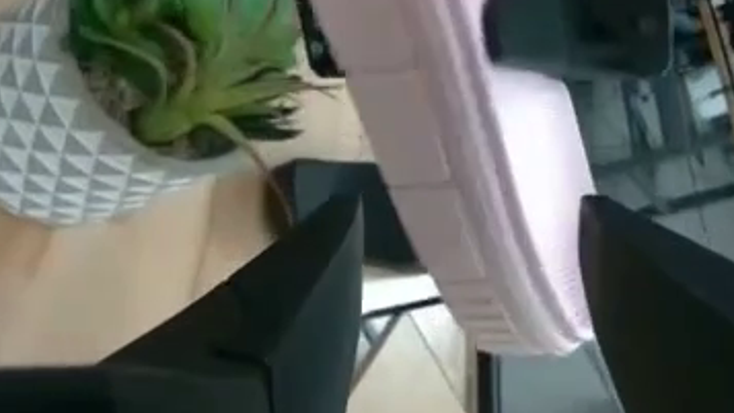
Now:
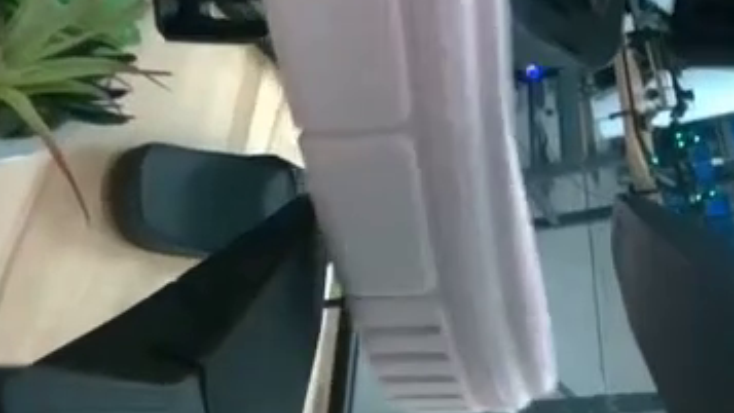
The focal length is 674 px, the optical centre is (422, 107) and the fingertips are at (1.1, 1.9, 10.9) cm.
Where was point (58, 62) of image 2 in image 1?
[242, 88]
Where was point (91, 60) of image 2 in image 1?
[267, 83]
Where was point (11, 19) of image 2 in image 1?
[205, 54]
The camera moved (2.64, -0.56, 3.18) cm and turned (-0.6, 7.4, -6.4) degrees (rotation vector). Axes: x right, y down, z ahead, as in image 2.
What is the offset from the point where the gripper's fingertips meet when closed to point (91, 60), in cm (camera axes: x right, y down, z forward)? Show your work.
Match in image 1: (267, 83)
Lens distortion: small
Without the rotation = (267, 83) rotated by (0.6, -7.4, 6.4) degrees = (176, 52)
Disparity in x = 176 − 91 = 85 px
Pixels from centre = 176 − 422 = -246 px
Depth = (focal length × move right − pixels from centre × move ahead) ÷ disparity = (674 × 2.64 − (-246) × 3.18) ÷ 85 = (1779.36 − (-782.28)) ÷ 85 = 2561.64 ÷ 85 = 30.1 cm
Right of the camera = (x − centre x) × depth ÷ focal length = (91 − 422) × 30.1 ÷ 674 = -14.8 cm
Down from the camera = (y − centre y) × depth ÷ focal length = (60 − 107) × 30.1 ÷ 674 = -2.1 cm
From the fingertips = (right, down, depth) − fingertips = (-14.8, -2.1, 30.1) − (1.1, 1.9, 10.9) = (-15.9, -4.0, 19.2) cm
Is that point where the fingertips would close? no
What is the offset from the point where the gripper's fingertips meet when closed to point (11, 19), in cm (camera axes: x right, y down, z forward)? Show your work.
Match in image 1: (205, 54)
Lens distortion: small
Without the rotation = (205, 54) rotated by (0.6, -7.4, 6.4) degrees = (112, 14)
Disparity in x = 112 − 11 = 101 px
Pixels from centre = 112 − 422 = -310 px
Depth = (focal length × move right − pixels from centre × move ahead) ÷ disparity = (674 × 2.64 − (-310) × 3.18) ÷ 101 = (1779.36 − (-985.8)) ÷ 101 = 2765.16 ÷ 101 = 27.4 cm
Right of the camera ≈ -16.9 cm
Down from the camera ≈ -3.6 cm
From the fingertips = (right, down, depth) − fingertips = (-16.9, -3.6, 27.4) − (1.1, 1.9, 10.9) = (-18.0, -5.5, 16.5) cm
Is that point where the fingertips would close? no
